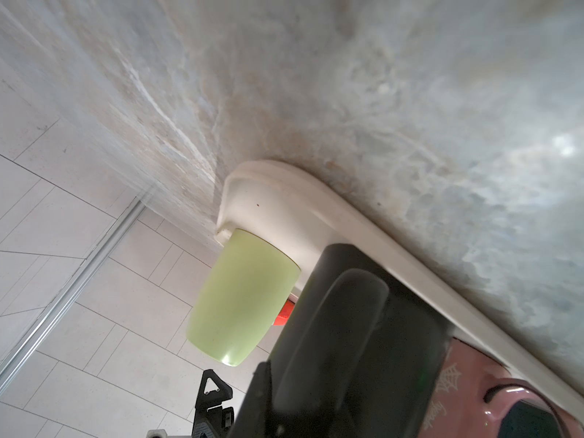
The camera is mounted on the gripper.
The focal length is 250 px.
What distance separates the spot at <403, 72> from the camera in mm? Just the number. 51
How far does the spot at <250, 311> sit from the spot at <403, 72> in mm? Just the number. 218
The spot at <350, 70> and the spot at <82, 395>: distance in mm? Just the number. 957
Let me know the depth of the spot at <350, 70>. Use mm. Just the number. 57
